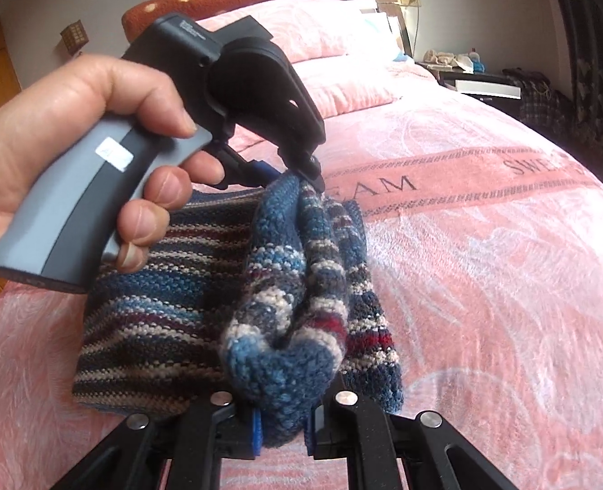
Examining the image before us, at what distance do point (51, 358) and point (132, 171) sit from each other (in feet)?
1.197

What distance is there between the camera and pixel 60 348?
0.244 m

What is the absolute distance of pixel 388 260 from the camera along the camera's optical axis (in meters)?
0.242

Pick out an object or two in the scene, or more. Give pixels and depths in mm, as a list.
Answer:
- pink bedspread (485, 305): 190 mm

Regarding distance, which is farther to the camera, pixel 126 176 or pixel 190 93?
pixel 190 93

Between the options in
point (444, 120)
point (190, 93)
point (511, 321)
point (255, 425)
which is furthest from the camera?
point (444, 120)

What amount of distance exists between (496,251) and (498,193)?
12.8cm

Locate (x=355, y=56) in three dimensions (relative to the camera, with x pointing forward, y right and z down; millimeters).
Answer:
(597, 151, -500)

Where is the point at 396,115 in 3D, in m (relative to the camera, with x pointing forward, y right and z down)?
(0.576, 0.226, -0.309)

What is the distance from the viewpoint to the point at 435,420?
0.061m

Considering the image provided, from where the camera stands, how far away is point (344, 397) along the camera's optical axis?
0.076 metres

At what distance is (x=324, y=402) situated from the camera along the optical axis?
7.7 centimetres

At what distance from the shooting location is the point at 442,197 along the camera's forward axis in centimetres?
30.9

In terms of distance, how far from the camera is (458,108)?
0.603 m

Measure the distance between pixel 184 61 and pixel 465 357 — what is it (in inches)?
9.85

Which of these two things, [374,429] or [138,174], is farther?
[138,174]

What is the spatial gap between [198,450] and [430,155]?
1.545 ft

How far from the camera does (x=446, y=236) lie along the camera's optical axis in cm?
25.4
